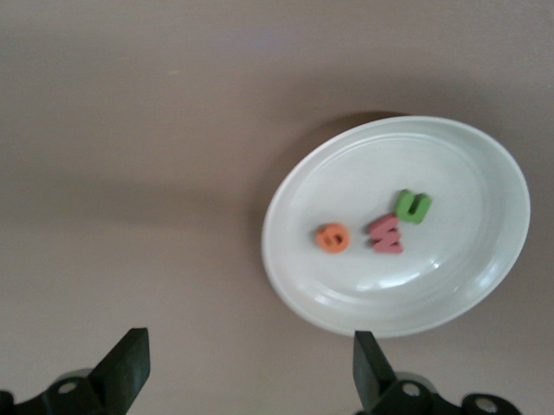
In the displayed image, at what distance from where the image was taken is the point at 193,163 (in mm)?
265

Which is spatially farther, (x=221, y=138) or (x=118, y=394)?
(x=221, y=138)

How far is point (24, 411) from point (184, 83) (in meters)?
0.20

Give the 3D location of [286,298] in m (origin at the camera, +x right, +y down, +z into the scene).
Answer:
(0.008, 0.077, 0.291)

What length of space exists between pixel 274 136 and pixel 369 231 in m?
0.11

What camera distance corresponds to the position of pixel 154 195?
278mm

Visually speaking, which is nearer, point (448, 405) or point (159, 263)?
point (448, 405)

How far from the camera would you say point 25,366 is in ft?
1.23

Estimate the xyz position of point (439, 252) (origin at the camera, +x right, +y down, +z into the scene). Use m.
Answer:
(0.138, 0.039, 0.293)

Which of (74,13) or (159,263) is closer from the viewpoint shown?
(74,13)

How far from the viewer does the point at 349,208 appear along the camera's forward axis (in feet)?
0.90

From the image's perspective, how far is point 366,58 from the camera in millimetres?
229

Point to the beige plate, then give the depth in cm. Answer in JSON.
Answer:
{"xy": [298, 264], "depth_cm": 29.2}

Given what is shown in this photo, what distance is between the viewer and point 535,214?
10.95 inches

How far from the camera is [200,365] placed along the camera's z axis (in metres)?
0.37

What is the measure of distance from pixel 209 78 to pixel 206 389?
1.077 ft

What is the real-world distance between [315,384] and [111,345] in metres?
0.22

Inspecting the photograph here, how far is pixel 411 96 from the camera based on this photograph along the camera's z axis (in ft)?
0.79
